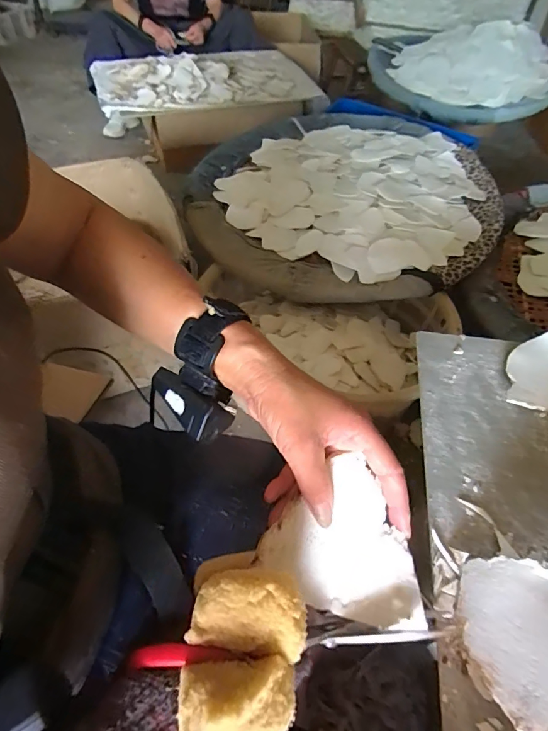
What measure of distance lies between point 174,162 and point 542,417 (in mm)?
1854

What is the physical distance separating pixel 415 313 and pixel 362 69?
191.1 centimetres

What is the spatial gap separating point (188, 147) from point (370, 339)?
1.290 metres

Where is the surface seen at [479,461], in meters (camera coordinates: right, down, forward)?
(0.208, 0.095, 0.418)

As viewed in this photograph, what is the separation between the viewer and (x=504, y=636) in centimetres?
31.0

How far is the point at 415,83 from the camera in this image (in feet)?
6.508

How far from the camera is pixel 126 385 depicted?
1106 mm

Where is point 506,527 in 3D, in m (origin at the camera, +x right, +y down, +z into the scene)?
(0.214, 0.147, 0.381)

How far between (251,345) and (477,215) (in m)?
1.044

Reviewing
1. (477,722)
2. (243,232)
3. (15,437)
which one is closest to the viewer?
(15,437)

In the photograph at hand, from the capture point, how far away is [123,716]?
21.4 cm

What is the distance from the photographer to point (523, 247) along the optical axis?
104.7 centimetres

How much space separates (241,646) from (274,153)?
1.390 m

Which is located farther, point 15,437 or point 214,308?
point 214,308

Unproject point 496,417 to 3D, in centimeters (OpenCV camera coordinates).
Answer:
(24.1, 5.5, 44.6)

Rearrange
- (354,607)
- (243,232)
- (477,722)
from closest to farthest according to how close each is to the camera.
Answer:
(354,607), (477,722), (243,232)

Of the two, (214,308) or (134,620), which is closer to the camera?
(214,308)

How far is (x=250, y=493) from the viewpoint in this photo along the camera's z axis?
0.430 metres

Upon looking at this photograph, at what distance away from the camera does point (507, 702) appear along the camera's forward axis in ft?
0.942

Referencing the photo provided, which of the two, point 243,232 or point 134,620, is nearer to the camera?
point 134,620

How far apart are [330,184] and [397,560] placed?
3.620ft

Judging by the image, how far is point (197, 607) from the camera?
228 mm

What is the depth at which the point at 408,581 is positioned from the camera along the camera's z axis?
0.897ft
